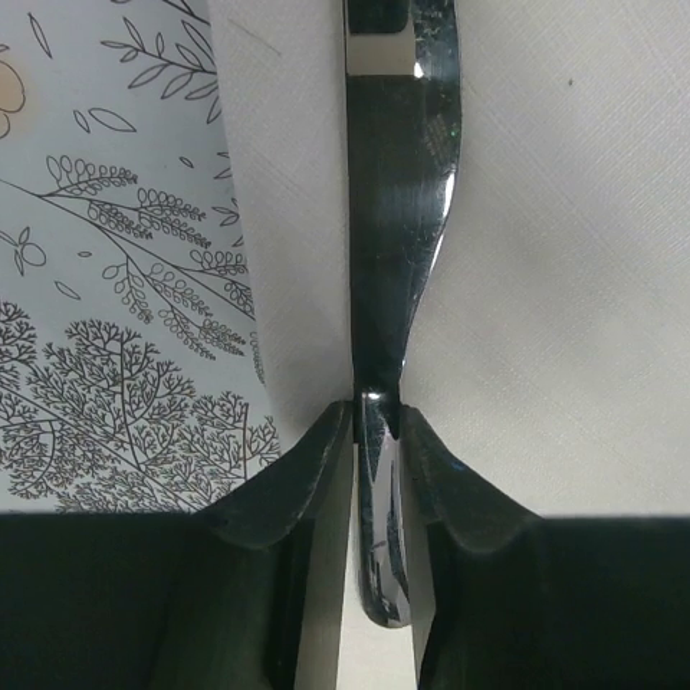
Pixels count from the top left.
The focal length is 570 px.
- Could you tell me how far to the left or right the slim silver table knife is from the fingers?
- right 0.2 inches
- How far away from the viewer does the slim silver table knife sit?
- 4.1 inches
